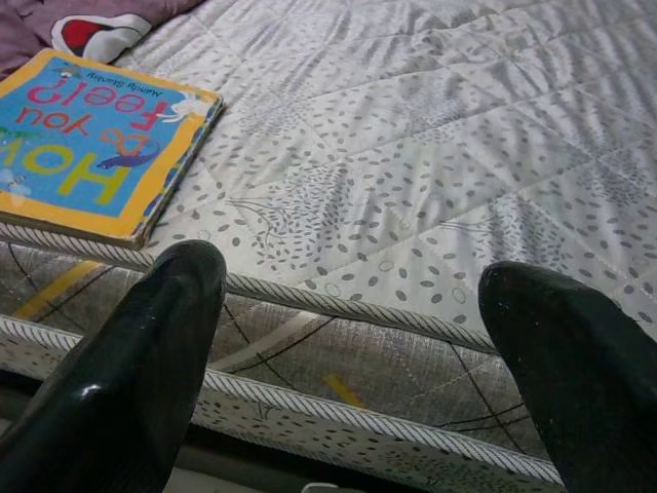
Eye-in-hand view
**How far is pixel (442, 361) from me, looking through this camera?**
About 9.3 in.

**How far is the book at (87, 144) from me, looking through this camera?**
About 12.2 in.

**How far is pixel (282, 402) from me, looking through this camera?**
About 10.5 in.

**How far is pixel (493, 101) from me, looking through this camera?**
About 16.2 in.

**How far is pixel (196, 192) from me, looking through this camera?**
About 12.0 in.

